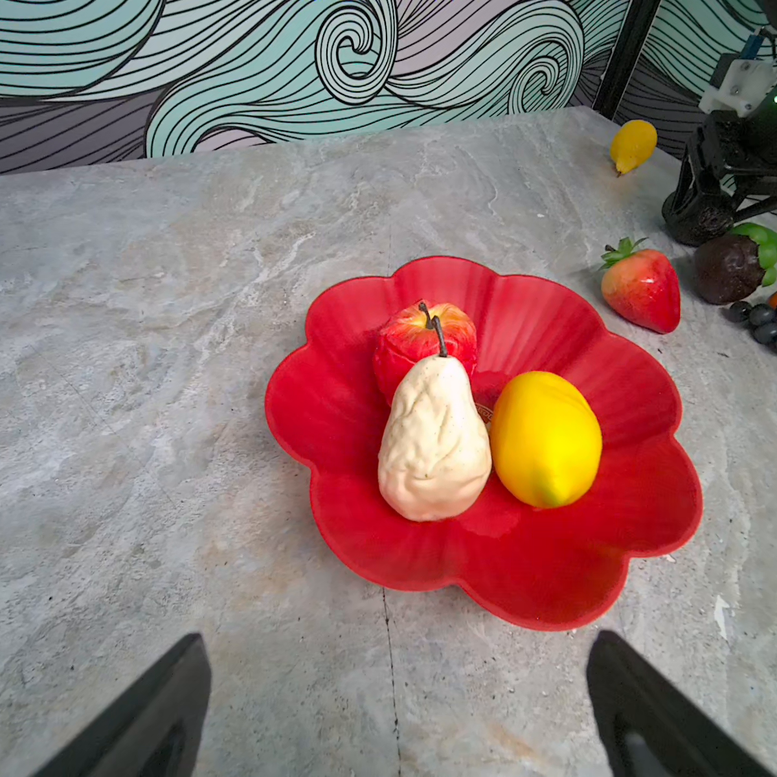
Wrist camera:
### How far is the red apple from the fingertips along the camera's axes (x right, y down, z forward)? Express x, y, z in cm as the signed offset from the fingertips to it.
(0.5, -8.5, 16.9)

